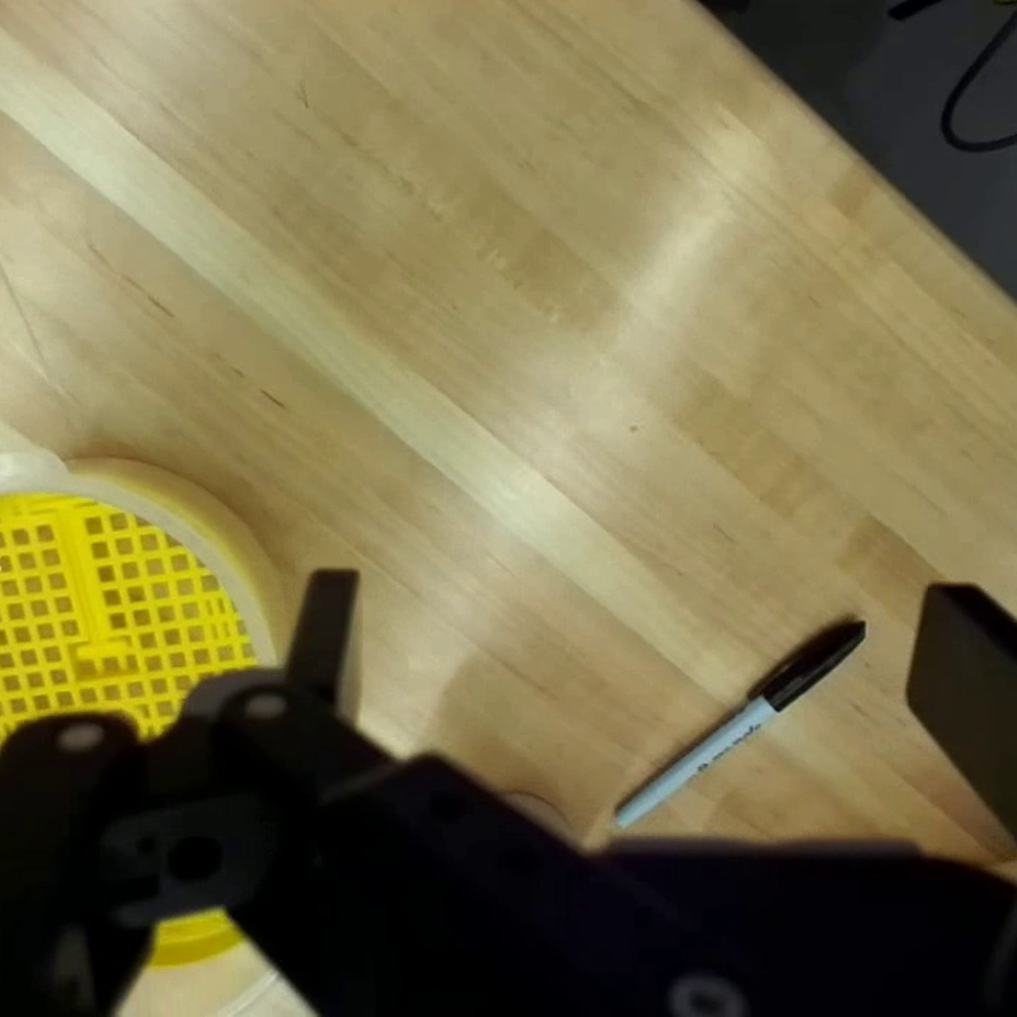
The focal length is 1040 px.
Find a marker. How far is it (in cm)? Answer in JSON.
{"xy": [832, 644], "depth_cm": 44.8}
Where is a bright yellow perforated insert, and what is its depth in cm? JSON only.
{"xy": [74, 612], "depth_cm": 45.1}
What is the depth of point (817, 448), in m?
0.43
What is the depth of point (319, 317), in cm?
42.8
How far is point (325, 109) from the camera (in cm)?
40.8
